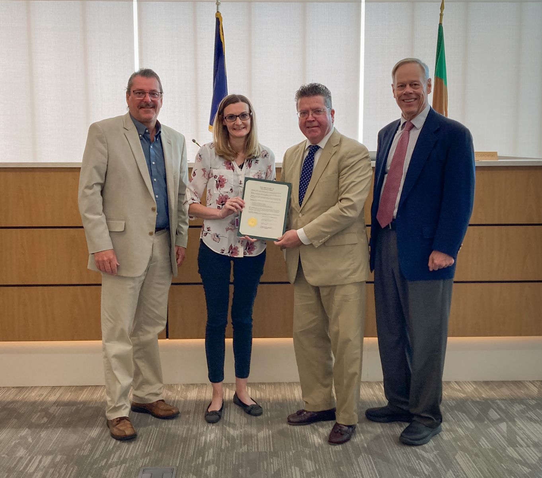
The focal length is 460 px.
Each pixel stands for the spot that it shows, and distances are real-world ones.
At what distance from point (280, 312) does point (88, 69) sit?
3974 millimetres

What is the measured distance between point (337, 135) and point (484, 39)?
4.36 meters

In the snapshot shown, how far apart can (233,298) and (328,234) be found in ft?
2.10

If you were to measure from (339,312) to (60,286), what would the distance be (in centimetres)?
181

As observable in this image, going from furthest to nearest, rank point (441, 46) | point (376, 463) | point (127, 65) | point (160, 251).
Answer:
point (127, 65)
point (441, 46)
point (160, 251)
point (376, 463)

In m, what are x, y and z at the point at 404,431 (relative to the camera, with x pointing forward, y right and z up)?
(2.26, 0.65, -0.94)

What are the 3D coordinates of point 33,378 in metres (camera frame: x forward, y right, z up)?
(2.99, -1.54, -0.90)

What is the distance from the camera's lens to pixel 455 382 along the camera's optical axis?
303 cm

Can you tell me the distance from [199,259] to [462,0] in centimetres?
496

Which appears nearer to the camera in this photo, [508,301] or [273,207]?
[273,207]

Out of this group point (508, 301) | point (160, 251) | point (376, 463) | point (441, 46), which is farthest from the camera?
point (441, 46)

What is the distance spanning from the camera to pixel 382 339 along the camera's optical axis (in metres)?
2.42

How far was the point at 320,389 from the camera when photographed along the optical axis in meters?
2.41

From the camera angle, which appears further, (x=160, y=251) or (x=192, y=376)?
(x=192, y=376)

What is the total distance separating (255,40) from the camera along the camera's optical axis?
5328 mm

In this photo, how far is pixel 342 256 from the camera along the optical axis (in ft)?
7.23

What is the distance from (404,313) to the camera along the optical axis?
7.57 ft

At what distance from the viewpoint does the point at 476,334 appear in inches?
120

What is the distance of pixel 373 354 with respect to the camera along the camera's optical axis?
120 inches

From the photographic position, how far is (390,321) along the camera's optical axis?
7.82ft

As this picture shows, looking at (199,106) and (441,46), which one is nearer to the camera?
(441,46)

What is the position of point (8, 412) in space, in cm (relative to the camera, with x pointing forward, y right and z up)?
(260, -148, -98)

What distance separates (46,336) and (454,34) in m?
5.34
